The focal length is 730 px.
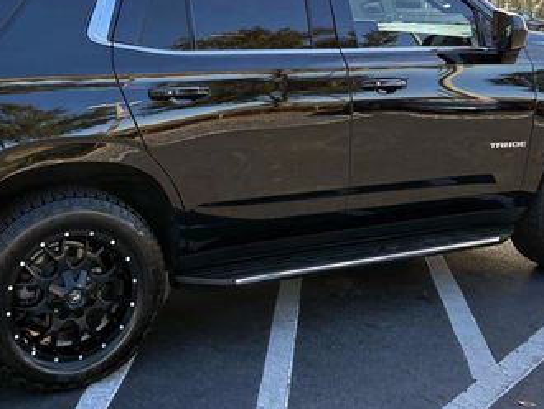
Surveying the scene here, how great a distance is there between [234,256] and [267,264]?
6.4 inches

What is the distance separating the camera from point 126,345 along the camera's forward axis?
129 inches

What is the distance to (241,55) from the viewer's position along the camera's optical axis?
10.9ft

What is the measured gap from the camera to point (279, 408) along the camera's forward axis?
3175 mm

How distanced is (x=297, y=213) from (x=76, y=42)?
1352 millimetres

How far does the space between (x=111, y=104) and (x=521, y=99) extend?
7.72ft

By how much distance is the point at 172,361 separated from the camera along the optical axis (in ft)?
11.5

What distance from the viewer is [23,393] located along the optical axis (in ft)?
10.4

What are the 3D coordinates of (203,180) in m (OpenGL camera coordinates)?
(-0.31, 0.11, -3.29)

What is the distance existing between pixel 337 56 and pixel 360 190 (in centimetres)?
68

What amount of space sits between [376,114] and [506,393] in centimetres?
137

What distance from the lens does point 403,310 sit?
4.18 meters

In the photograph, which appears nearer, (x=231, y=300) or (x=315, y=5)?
(x=315, y=5)

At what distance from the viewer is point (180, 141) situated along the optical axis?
3165 millimetres

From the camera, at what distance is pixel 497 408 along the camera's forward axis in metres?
3.25

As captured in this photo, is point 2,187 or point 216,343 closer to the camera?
point 2,187

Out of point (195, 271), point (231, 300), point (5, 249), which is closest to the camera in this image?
point (5, 249)

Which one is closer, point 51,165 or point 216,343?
point 51,165

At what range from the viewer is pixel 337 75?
3539 millimetres

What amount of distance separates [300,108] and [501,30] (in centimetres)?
132

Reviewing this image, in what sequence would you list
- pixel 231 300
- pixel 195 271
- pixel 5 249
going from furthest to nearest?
pixel 231 300 → pixel 195 271 → pixel 5 249

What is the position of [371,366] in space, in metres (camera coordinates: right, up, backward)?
(0.45, -0.75, -3.55)

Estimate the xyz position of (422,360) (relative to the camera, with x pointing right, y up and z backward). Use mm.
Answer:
(700, -728, -3642)
